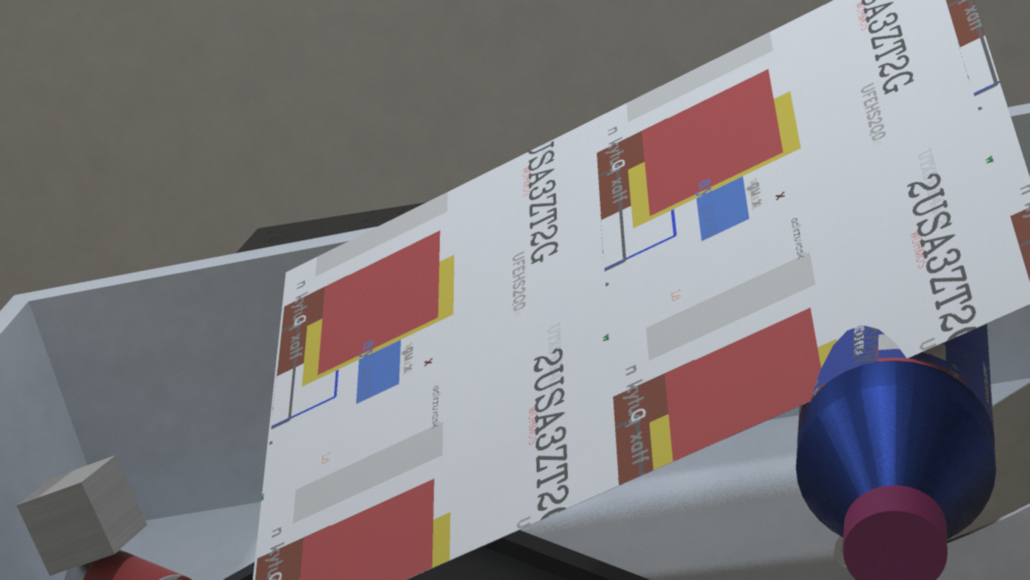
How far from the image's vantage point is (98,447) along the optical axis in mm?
1099

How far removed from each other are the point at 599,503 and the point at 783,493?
0.269ft

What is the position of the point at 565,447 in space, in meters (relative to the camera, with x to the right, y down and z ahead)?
(0.017, 0.052, 0.788)

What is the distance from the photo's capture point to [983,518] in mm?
846

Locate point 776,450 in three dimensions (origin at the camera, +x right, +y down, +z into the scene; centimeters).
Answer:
(11.1, 6.8, 101.0)

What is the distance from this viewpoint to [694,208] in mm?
846

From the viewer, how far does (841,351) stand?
2.441ft

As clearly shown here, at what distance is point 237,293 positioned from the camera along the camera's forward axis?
1055 mm

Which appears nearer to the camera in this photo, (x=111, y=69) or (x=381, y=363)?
(x=381, y=363)

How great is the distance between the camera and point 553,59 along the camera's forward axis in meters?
3.43

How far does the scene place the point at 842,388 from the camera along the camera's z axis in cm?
72.4

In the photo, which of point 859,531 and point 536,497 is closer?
point 859,531

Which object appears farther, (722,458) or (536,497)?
(722,458)

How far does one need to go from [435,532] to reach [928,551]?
179 millimetres

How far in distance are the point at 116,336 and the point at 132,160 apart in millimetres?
2648

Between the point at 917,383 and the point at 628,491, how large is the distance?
30.7cm

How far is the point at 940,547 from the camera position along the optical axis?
0.69 meters

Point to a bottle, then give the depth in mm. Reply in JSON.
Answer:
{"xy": [898, 450], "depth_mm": 704}
